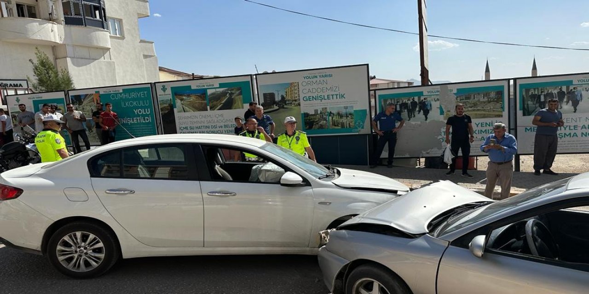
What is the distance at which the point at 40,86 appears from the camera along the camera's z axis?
2478cm

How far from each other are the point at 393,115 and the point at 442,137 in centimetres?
138

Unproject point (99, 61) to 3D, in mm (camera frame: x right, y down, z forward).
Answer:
(-18132, -7966, 33375)

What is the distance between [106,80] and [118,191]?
35.3 meters

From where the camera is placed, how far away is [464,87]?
883 cm

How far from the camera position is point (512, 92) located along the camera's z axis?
873 centimetres

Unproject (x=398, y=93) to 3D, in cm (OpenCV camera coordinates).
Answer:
(268, -137, 923)

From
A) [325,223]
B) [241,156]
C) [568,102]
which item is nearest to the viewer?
[325,223]

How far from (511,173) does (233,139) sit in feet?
15.3

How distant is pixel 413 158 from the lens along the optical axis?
9.59 meters

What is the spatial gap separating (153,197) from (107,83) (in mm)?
35470

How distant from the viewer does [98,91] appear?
11.3 meters

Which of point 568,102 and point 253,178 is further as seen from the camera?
point 568,102

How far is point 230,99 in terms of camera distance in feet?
33.0

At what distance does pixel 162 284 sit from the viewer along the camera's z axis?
143 inches

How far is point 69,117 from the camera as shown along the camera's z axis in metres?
10.9

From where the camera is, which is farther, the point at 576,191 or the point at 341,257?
the point at 341,257

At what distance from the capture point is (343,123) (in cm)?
946

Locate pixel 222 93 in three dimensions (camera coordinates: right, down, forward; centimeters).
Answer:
(-201, -149, 1008)

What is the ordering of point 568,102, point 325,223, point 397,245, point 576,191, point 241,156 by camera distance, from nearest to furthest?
point 576,191 → point 397,245 → point 325,223 → point 241,156 → point 568,102

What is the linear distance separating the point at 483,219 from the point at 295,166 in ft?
6.20

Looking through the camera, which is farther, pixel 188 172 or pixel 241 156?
pixel 241 156

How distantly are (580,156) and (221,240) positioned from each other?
495 inches
